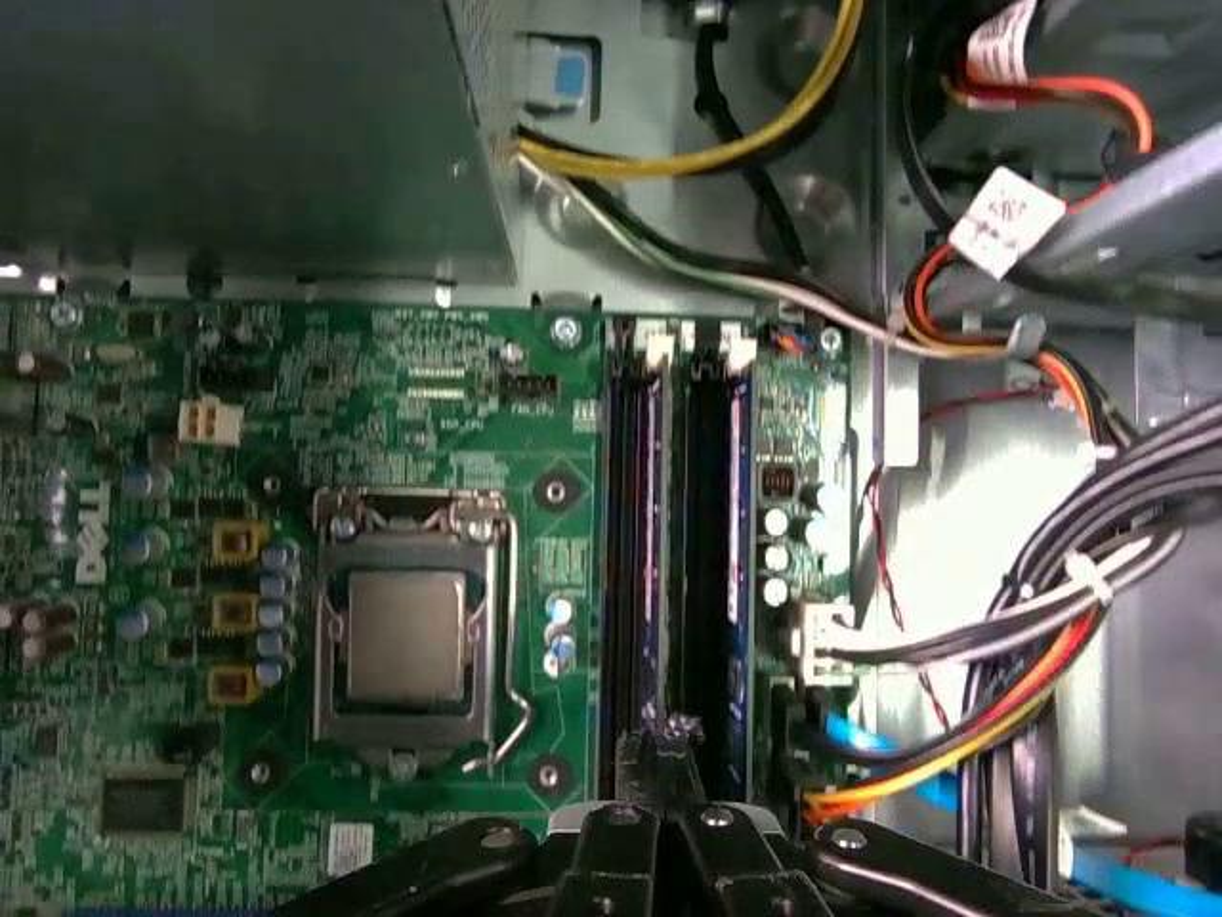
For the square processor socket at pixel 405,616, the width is 0.03 m.
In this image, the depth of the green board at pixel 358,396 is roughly 0.20 m.
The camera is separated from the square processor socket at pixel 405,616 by 0.19 m.
